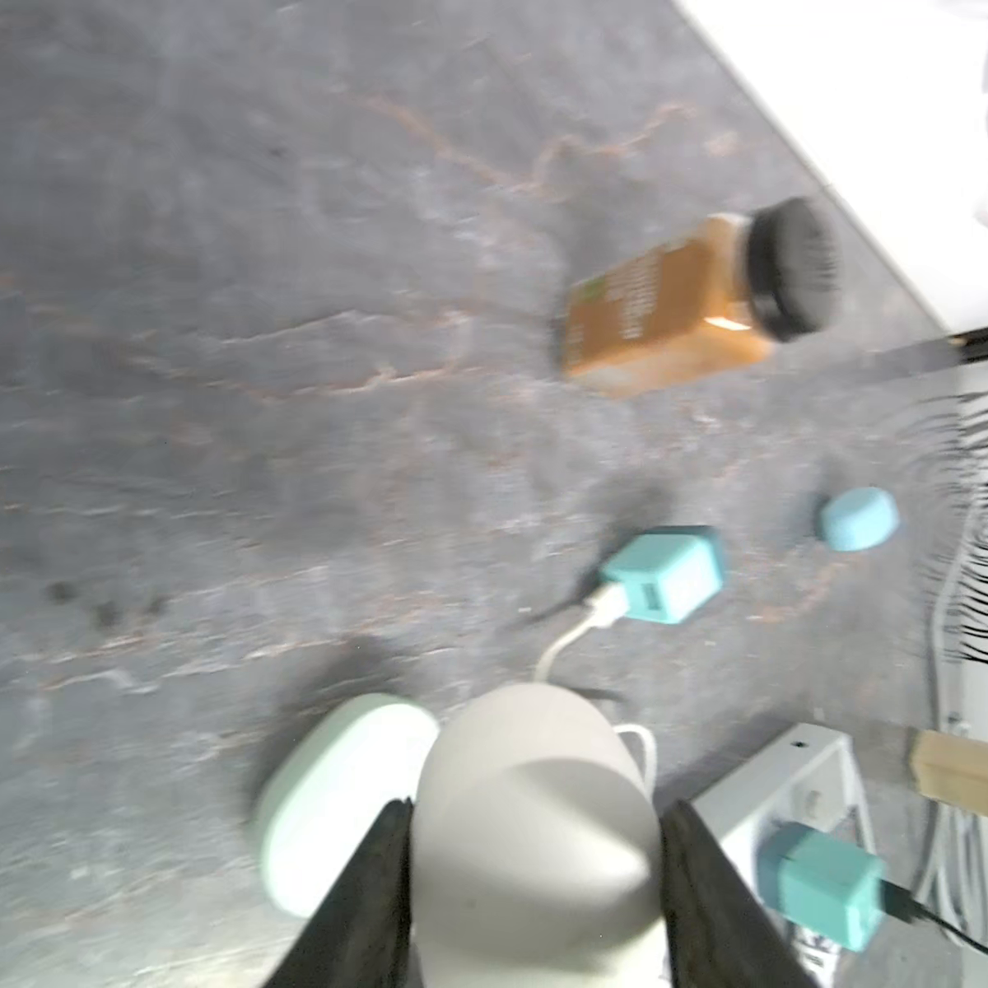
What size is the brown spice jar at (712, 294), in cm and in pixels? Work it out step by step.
Actual size: about 10.4 cm
Edge pixels: (565, 335), (834, 261)
Apparent size = sqrt((834 - 565)^2 + (335 - 261)^2) = 279 px
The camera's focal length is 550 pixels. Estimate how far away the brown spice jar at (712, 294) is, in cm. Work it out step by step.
Depth = focal length * actual size / apparent size = 550 * 10.4 / 279 = 20.5 cm
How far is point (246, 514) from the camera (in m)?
0.169
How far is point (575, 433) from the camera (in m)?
0.257
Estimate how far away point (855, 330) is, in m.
0.468
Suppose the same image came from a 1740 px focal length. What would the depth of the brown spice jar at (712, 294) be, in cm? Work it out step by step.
Depth = focal length * actual size / apparent size = 1740 * 10.4 / 279 = 64.9 cm
